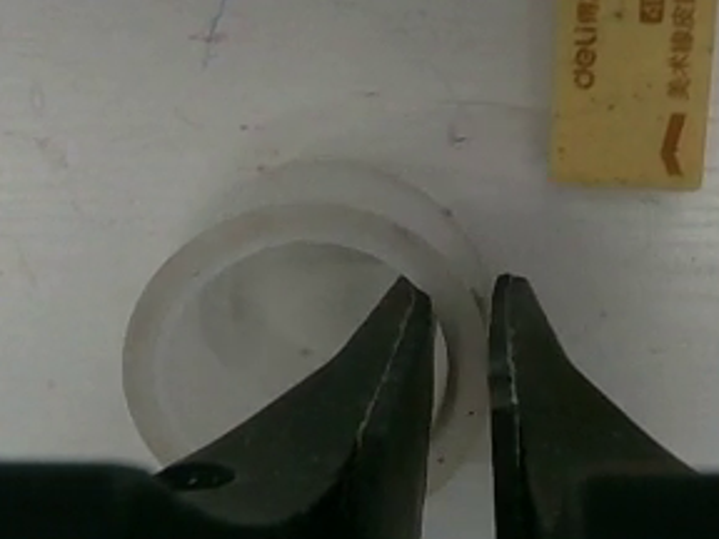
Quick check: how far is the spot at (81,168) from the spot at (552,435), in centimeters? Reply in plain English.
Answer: As the crow flies, the spot at (81,168) to the spot at (552,435) is 10.2 cm.
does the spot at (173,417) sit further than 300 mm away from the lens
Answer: no
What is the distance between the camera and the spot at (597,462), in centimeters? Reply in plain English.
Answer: In camera coordinates, the spot at (597,462) has a depth of 7.9 cm.
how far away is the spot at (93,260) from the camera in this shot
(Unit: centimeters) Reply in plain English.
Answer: From the lens, the spot at (93,260) is about 16.7 cm away.
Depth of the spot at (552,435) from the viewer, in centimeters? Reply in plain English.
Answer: From where the picture was taken, the spot at (552,435) is about 8.6 cm away.
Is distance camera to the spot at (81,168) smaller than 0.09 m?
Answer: no
